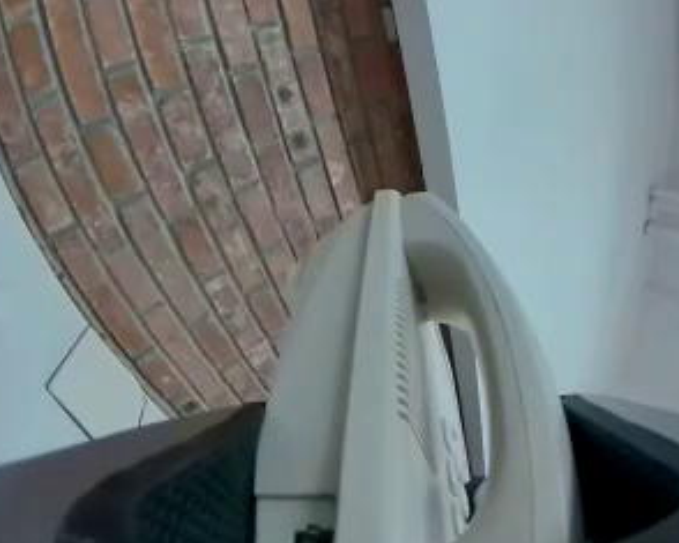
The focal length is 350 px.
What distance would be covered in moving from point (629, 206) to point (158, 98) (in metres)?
1.663

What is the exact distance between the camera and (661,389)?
2.034m

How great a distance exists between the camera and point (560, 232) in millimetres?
901

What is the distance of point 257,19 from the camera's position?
0.496 m

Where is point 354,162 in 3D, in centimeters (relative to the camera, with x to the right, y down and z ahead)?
(2.6, -21.7, 68.0)

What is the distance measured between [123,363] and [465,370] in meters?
0.861

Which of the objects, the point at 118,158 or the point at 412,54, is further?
the point at 412,54

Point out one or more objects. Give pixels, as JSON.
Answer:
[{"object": "telephone", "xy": [414, 479]}]

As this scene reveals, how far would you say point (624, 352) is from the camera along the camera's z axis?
2042mm

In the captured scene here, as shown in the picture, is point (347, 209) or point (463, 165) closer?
point (463, 165)

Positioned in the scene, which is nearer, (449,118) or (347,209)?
(449,118)

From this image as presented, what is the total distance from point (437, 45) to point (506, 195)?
14.85 inches

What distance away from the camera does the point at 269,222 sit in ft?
2.123

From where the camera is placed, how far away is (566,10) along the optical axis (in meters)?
0.595

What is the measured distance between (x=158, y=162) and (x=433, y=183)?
51.6 centimetres

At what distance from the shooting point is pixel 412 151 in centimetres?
73.0

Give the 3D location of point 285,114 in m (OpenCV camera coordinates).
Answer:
(-0.102, -0.273, 0.583)

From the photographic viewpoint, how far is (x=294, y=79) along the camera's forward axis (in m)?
0.564
